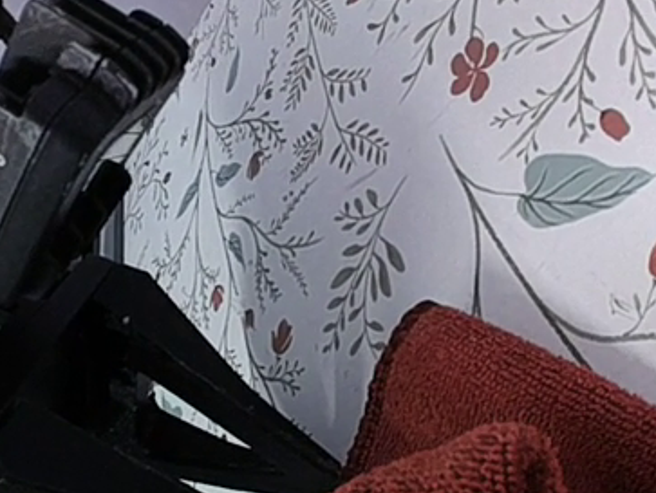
Q: the spot at 277,430 further than 25 cm from cam
A: no
Q: the spot at 349,459 further than 8 cm from cam
A: yes
Q: the spot at 602,353 further than 30 cm from cam
A: no
Q: the spot at 454,452 further than 5 cm from cam
A: yes
Q: the spot at 223,455 further than 6.9 cm from cam
A: yes
